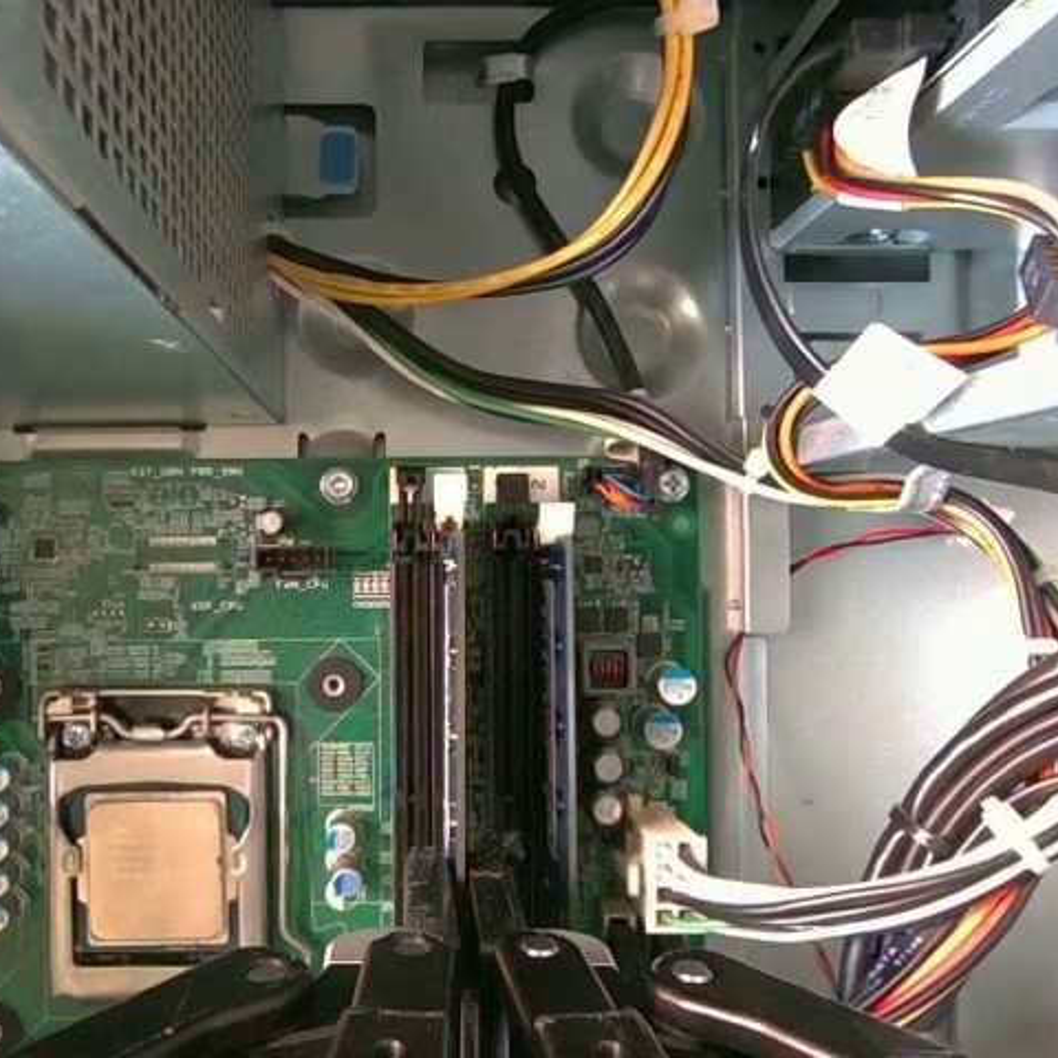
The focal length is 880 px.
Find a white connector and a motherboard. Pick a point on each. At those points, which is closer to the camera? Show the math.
White connector: at (660, 836), depth ≈ 16.7 cm
Motherboard: at (62, 732), depth ≈ 18.8 cm
Comparison: 16.7 < 18.8
Closer to the camera: white connector
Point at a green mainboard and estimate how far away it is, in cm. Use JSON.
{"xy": [122, 583], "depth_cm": 19.2}
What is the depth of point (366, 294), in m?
0.170
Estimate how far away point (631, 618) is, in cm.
19.0
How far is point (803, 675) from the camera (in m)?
0.205
